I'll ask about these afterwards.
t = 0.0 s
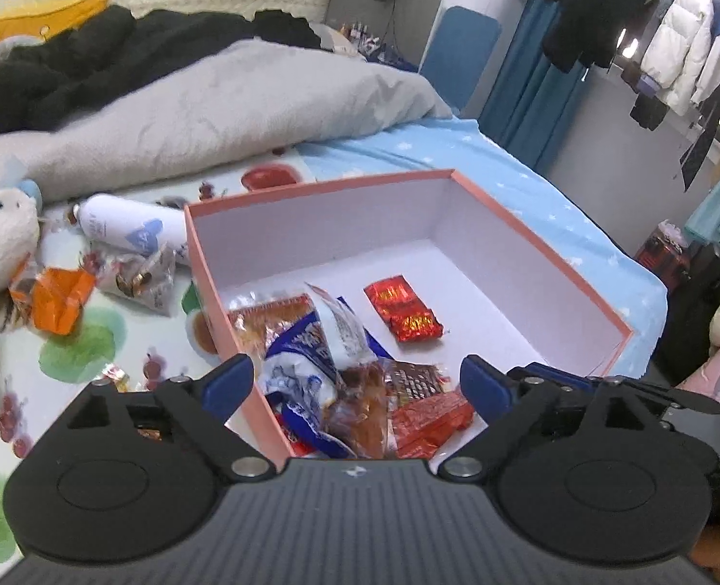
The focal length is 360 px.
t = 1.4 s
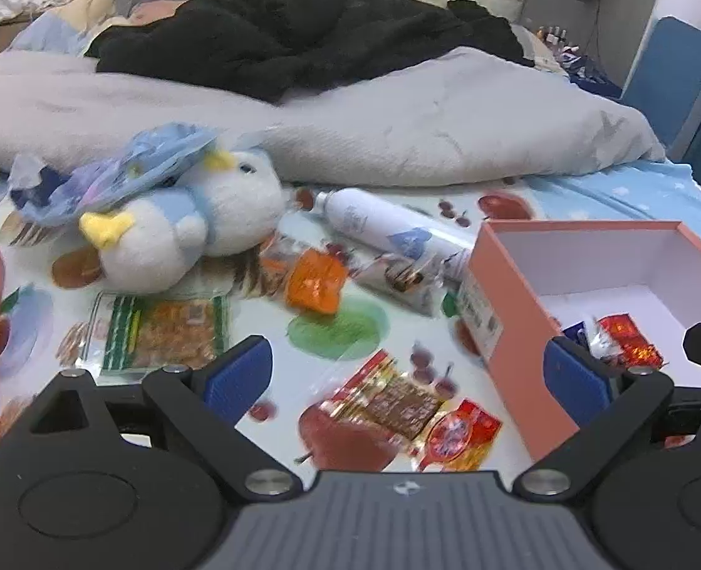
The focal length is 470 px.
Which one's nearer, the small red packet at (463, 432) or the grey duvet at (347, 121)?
The small red packet is closest.
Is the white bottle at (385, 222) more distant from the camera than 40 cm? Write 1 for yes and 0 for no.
1
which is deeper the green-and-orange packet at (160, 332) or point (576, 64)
Point (576, 64), I'd say.
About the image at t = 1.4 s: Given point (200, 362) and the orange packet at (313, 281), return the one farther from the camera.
That's the orange packet at (313, 281).
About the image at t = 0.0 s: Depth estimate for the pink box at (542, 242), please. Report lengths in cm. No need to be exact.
37 cm or so.
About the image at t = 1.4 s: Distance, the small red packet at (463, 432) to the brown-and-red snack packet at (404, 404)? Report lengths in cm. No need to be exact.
I get 6 cm.
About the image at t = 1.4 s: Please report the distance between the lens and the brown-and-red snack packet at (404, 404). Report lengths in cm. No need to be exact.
About 42 cm.
